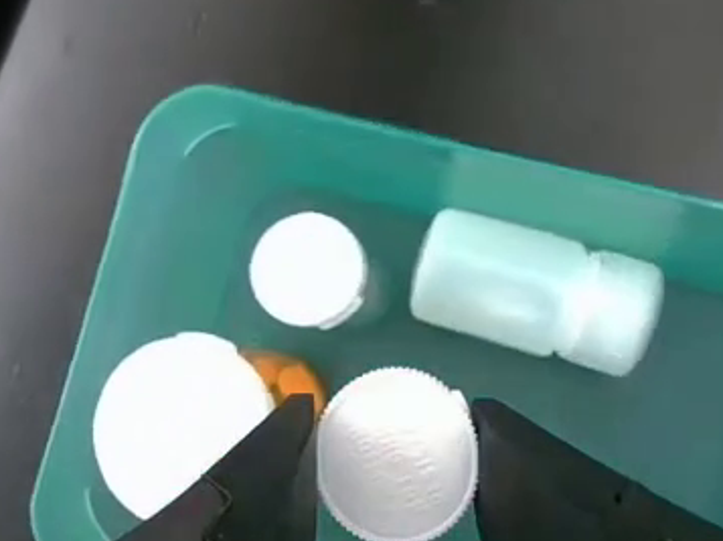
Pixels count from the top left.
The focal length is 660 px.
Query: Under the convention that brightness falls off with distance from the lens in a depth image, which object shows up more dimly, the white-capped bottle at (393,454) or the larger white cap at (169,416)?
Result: the larger white cap
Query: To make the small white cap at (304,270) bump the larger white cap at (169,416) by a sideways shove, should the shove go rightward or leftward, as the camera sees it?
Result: leftward
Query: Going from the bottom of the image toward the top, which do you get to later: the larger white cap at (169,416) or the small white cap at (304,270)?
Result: the small white cap
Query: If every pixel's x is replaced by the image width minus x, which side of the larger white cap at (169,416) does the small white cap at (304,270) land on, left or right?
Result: left
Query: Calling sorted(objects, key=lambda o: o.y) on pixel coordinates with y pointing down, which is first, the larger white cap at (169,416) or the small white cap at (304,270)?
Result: the small white cap
